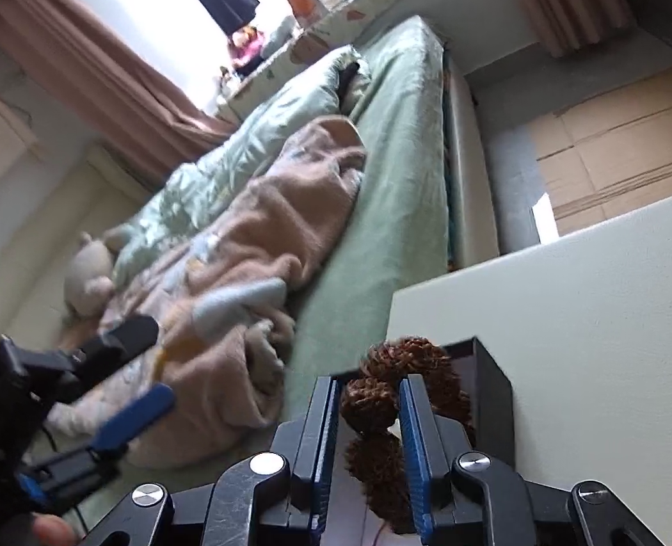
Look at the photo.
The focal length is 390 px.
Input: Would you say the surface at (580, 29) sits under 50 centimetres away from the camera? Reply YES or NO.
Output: NO.
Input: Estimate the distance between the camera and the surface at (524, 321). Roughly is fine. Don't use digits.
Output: Twenty-four centimetres.
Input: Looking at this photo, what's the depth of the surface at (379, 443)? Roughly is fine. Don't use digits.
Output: Twelve centimetres.
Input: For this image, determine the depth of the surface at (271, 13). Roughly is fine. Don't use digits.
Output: Two hundred fifteen centimetres.
